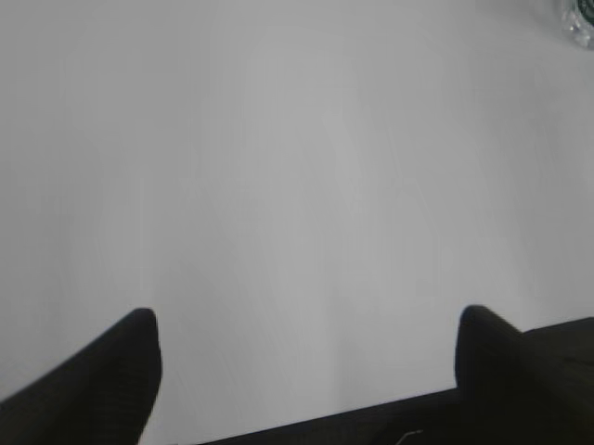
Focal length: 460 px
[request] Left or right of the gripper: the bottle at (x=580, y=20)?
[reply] right
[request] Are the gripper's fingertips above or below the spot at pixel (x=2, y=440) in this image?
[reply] above
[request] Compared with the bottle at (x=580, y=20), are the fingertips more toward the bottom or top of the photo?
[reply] bottom
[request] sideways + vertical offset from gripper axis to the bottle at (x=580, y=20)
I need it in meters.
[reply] right 0.223m; up 0.083m
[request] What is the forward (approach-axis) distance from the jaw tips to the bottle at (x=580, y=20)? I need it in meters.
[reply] 0.301m
